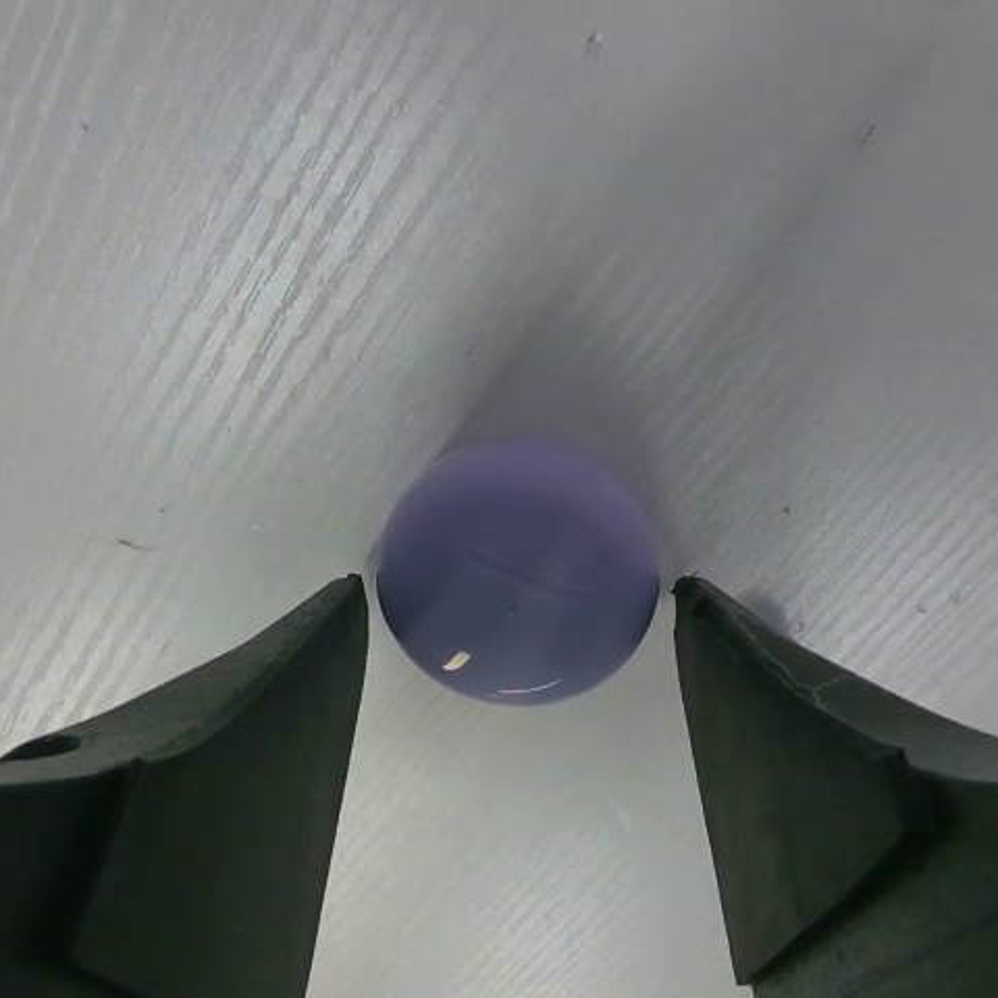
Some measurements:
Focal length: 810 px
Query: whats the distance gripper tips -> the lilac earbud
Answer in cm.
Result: 1.8 centimeters
